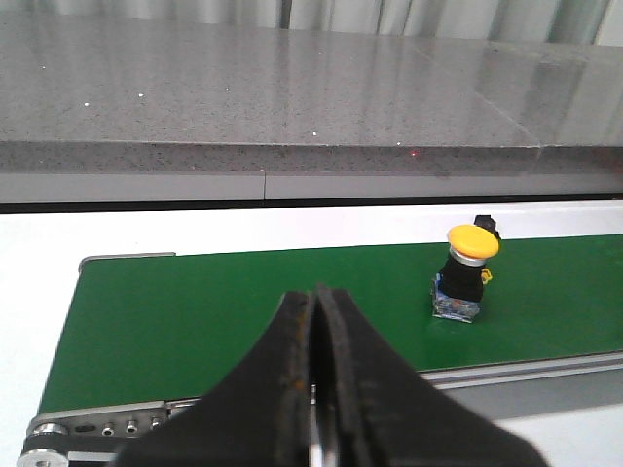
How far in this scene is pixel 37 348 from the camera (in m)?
0.416

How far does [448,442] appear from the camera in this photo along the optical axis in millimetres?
59

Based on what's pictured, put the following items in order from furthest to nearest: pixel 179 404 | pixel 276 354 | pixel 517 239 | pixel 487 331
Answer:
pixel 517 239, pixel 487 331, pixel 179 404, pixel 276 354

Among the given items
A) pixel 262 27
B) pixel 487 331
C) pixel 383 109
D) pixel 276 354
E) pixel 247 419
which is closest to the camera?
pixel 247 419

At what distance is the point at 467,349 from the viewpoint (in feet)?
1.190

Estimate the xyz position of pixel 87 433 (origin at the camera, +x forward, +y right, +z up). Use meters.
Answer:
(0.298, -0.139, -0.137)

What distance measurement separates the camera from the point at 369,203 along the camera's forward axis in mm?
668

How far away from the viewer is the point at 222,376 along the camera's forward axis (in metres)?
0.327

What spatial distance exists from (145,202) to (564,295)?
48.1 centimetres

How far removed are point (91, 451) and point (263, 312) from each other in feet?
0.482

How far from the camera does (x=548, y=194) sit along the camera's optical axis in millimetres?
721

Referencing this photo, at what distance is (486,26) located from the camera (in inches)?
47.54

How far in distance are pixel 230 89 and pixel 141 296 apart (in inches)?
17.23

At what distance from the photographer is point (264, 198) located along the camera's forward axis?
639 mm

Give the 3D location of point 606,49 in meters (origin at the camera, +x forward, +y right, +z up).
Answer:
(1.240, 0.759, 0.420)

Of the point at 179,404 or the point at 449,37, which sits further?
the point at 449,37

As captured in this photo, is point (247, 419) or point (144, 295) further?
point (144, 295)

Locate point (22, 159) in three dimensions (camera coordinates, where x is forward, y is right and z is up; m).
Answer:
(0.544, -0.327, 0.060)

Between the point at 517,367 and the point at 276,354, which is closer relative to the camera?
the point at 276,354

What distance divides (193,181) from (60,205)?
163mm

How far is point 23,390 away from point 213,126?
35.4 centimetres

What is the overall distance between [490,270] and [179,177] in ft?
1.236

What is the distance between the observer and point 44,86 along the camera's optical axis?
2.209ft
